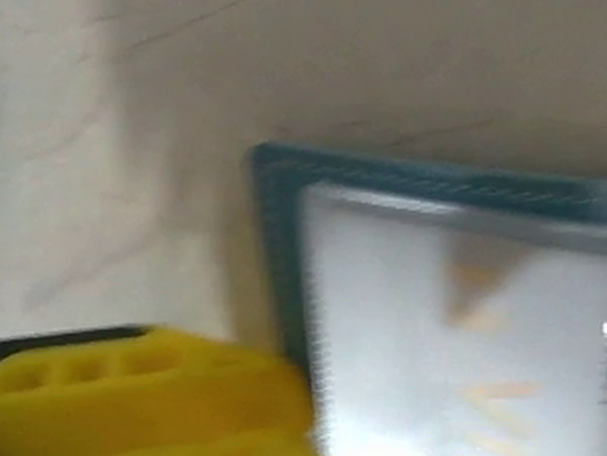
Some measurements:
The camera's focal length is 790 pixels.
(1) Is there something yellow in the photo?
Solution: Yes, there is something yellow at the lower left.
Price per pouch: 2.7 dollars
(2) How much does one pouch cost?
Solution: One pouch costs 2.7 dollars.
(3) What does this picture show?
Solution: A blurry close-up shows a yellow gripper part beside a flat, shiny, pale item with a dark teal border, on a light surface with faint streaks.
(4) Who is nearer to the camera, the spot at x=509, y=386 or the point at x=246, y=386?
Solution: The spot at x=509, y=386
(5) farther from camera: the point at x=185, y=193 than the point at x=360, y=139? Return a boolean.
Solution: True
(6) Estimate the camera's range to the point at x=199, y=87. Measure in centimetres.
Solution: 14.7 cm
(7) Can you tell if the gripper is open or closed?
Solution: Not clearly from this view
